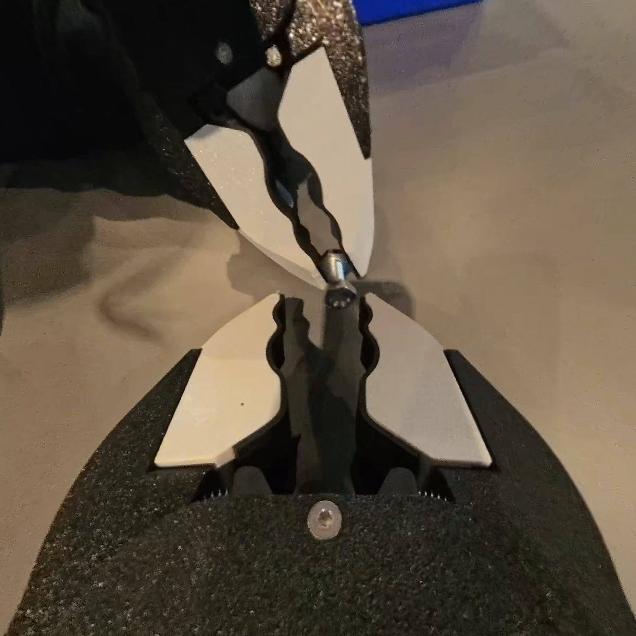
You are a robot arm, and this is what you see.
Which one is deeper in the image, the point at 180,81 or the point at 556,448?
the point at 556,448
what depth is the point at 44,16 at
14.6 cm
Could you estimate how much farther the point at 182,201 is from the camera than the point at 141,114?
6.9 cm
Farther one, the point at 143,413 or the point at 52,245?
the point at 52,245
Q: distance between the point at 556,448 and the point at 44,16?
32.5 cm
